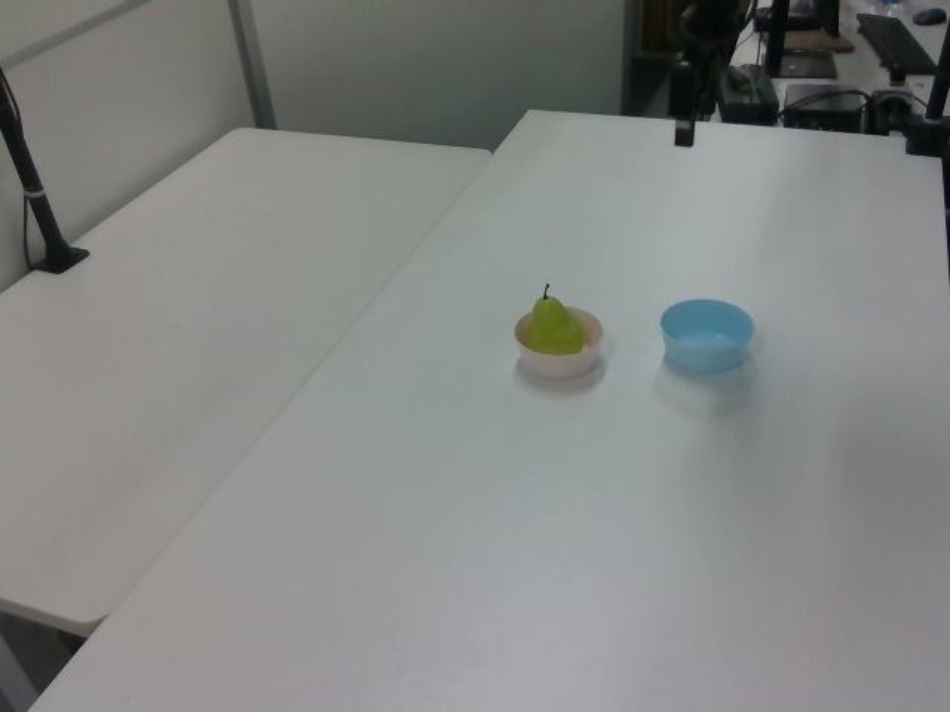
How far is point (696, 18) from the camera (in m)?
0.953
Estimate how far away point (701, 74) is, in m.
0.992
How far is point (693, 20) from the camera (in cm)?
95.5
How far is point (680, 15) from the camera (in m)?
0.962
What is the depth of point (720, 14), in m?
0.948
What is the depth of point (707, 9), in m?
0.944
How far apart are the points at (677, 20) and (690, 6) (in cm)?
2.2
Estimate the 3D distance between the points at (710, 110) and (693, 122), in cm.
9.7
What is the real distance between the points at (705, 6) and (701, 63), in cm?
5.9
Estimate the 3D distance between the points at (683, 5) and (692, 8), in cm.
1.0
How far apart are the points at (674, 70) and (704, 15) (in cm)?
6.1
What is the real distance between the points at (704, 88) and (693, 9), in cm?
8.4
